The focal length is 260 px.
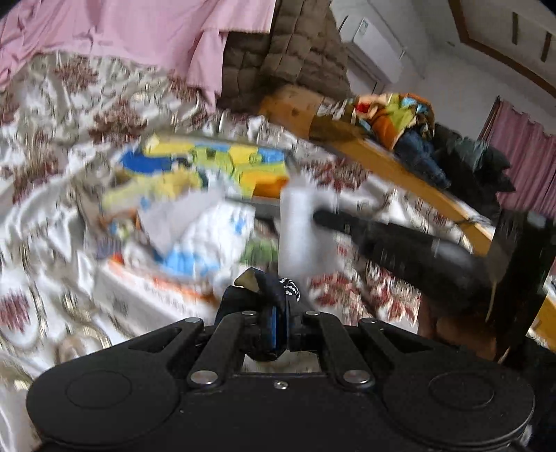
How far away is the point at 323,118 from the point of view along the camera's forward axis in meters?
0.693

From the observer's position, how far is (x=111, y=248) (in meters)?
0.259

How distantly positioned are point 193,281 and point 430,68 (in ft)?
11.086

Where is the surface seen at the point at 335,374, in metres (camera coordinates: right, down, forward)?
(0.014, 0.035, 0.061)

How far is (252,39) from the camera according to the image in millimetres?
739

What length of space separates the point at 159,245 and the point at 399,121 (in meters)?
0.644

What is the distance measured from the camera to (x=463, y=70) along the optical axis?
1.927 meters

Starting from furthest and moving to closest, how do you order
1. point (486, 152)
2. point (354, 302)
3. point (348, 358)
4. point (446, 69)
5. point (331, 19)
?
point (446, 69)
point (331, 19)
point (486, 152)
point (354, 302)
point (348, 358)

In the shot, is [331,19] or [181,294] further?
[331,19]

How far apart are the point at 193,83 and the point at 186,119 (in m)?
0.199

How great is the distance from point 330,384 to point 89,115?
684 mm

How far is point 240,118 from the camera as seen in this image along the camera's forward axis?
783 mm

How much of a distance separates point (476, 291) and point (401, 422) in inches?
4.69

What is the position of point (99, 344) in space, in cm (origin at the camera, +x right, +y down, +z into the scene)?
(-14.9, 8.5, 16.3)

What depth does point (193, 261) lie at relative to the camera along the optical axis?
0.765ft

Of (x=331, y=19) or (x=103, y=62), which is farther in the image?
(x=331, y=19)

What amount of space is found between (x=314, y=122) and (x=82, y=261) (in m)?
0.692

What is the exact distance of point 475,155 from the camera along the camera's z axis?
0.452m

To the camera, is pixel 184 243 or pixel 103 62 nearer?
pixel 184 243

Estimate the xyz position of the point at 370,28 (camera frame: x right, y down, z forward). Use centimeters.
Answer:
(61.5, -145.4, 126.0)

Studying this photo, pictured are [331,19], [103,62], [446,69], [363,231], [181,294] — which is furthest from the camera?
[446,69]

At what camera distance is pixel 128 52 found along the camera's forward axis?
574 mm

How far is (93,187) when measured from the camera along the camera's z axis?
0.278m
